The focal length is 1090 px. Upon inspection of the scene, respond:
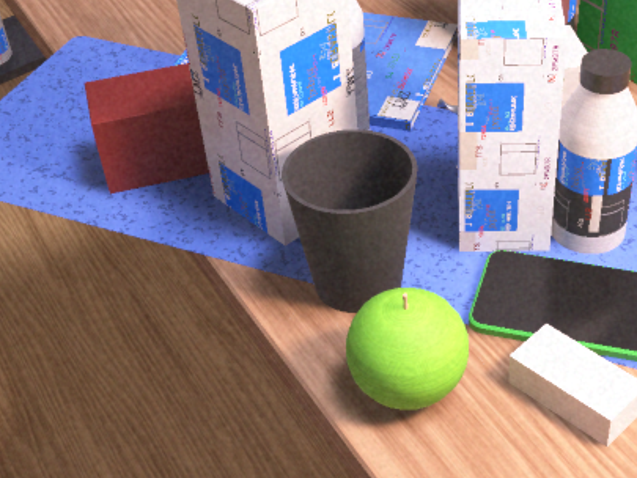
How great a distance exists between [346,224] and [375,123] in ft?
0.750

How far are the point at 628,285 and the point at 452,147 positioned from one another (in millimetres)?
193

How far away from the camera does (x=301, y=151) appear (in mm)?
670

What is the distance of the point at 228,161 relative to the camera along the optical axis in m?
0.743

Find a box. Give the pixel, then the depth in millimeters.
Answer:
(147, 128), 773 millimeters

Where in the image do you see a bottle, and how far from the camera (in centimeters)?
(596, 156), 66.0 centimeters

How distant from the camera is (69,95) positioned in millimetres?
905

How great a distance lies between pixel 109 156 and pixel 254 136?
13.5 centimetres

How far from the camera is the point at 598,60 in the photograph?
0.646m

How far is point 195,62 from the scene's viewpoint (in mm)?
707

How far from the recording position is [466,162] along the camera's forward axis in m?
0.674

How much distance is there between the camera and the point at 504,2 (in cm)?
64.2

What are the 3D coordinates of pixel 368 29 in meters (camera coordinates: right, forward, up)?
(0.043, 0.929, 0.179)

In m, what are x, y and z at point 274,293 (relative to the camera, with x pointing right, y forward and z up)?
(-0.028, 0.711, -0.035)

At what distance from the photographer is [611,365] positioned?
0.610 meters
